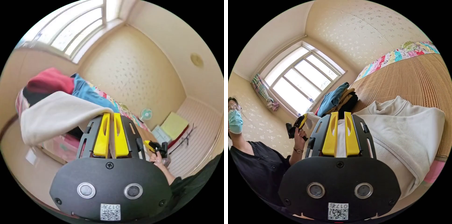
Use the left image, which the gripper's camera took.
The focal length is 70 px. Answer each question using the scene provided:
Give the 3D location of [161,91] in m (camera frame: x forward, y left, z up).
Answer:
(2.858, -2.566, 1.228)

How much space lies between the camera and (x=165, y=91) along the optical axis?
2844 millimetres

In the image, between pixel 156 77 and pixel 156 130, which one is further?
pixel 156 130

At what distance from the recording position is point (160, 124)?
3.842 m

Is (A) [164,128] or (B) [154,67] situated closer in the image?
(B) [154,67]

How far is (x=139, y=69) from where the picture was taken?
239.4cm

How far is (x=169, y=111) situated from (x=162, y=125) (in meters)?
1.057

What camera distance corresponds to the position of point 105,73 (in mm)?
2439

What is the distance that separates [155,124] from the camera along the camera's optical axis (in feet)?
12.622

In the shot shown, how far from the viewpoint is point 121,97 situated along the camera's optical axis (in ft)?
9.630

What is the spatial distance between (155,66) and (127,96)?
7.015ft

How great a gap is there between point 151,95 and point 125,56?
7.330ft

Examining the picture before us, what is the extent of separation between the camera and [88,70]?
7.582 feet

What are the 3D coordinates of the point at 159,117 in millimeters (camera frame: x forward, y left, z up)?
(3607, -2916, -205)

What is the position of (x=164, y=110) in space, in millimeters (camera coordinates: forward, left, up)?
(3375, -3144, 263)

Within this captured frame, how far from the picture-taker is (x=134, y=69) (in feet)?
7.859

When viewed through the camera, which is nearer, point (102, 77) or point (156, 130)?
point (102, 77)

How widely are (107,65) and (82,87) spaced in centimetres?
255.8

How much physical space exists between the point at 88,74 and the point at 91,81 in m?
0.333

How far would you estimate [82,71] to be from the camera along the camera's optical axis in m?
2.282

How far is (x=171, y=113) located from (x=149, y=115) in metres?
2.208
